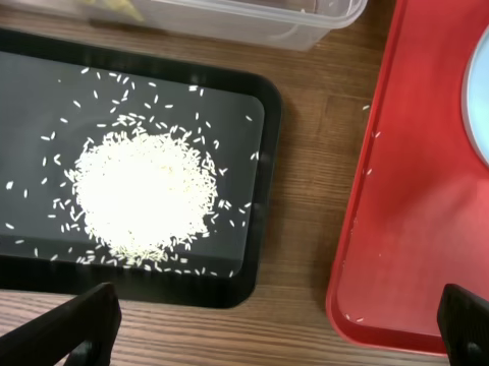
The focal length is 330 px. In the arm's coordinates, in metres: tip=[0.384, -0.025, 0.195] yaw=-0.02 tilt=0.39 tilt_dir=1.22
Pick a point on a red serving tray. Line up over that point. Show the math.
Red serving tray: at (436, 233)
Going straight down, the gripper lands at: (250, 201)
Offset right in the image ≈ 0.183 m
Offset up in the image ≈ -0.035 m
Image right, in the arm's axes = (cos(yaw), sin(yaw)) = (cos(-0.02), sin(-0.02)) = (1.000, -0.020)
Image up, in the arm's axes = (-sin(yaw), cos(yaw)) = (0.020, 1.000)
Move = offset right * image right + offset up * image up = 0.183 * (1.000, -0.020) + (-0.035) * (0.020, 1.000) = (0.182, -0.039) m
Goal = tip + move = (0.384, -0.025) + (0.182, -0.039) = (0.566, -0.064) m
Length of the move = sqrt(0.182^2 + (-0.039)^2) = 0.186 m
Lined up to begin with (within 0.02 m)? 0.186 >= 0.02, so no
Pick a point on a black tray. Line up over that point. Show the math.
Black tray: at (1, 121)
Going straight down, the gripper lands at: (250, 201)
Offset right in the image ≈ -0.199 m
Offset up in the image ≈ 0.067 m
Image right, in the arm's axes = (cos(yaw), sin(yaw)) = (cos(-0.02), sin(-0.02)) = (1.000, -0.020)
Image up, in the arm's axes = (-sin(yaw), cos(yaw)) = (0.020, 1.000)
Move = offset right * image right + offset up * image up = -0.199 * (1.000, -0.020) + 0.067 * (0.020, 1.000) = (-0.198, 0.071) m
Goal = tip + move = (0.384, -0.025) + (-0.198, 0.071) = (0.186, 0.046) m
Length of the move = sqrt((-0.198)^2 + 0.071^2) = 0.210 m
Lined up to begin with (within 0.02 m)? 0.210 >= 0.02, so no
